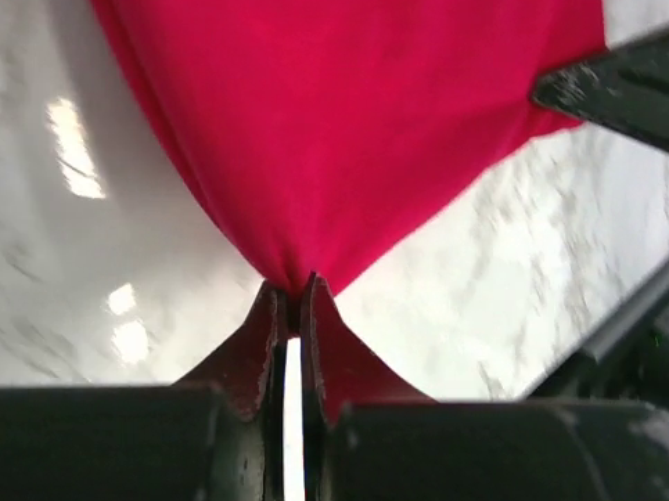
The spot at pixel <596, 258> appears at a camera distance of 39.3 cm.
The picture puts the spot at pixel <457, 274> at a depth of 27.4 cm.
The estimated distance from the spot at pixel <457, 274> to the spot at pixel <486, 350> is 6.4 cm.
Measured from the camera, the spot at pixel <51, 170> is 13.2 cm away.
In camera coordinates, the spot at pixel <159, 379> has a depth of 16.9 cm.
Of the spot at pixel <486, 350> and the spot at pixel <222, 22>, the more remote from the camera is the spot at pixel <486, 350>.
